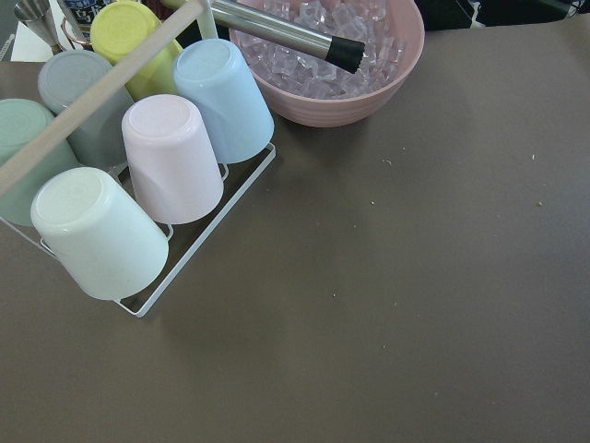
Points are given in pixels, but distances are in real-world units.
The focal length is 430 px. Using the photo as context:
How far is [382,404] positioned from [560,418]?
0.521 feet

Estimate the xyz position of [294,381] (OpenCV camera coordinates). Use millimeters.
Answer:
(-1, 143, 391)

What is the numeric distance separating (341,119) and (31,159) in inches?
10.90

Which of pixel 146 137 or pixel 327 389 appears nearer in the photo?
pixel 146 137

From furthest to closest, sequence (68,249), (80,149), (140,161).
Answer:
(80,149) → (140,161) → (68,249)

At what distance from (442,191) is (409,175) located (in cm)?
3.9

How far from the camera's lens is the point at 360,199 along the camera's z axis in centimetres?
46.5

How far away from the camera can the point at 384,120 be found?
508 millimetres

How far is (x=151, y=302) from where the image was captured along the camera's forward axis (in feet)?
1.365

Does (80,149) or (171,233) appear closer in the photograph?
(80,149)

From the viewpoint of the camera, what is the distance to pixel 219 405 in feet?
1.254

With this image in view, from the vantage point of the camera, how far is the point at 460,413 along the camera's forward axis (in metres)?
0.381

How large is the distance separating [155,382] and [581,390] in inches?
15.26

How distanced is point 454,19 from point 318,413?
508 millimetres

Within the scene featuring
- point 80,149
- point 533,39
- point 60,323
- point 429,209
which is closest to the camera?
point 80,149

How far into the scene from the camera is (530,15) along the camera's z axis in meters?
0.601

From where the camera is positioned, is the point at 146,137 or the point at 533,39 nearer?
the point at 146,137

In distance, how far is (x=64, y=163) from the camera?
1.083 ft

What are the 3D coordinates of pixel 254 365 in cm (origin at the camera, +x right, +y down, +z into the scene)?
(-3.7, 13.0, 39.6)

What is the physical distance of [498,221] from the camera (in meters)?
0.455

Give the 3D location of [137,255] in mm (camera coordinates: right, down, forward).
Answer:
(-114, 23, 311)

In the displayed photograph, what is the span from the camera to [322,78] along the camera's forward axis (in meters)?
0.462

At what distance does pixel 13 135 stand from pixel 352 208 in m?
0.309
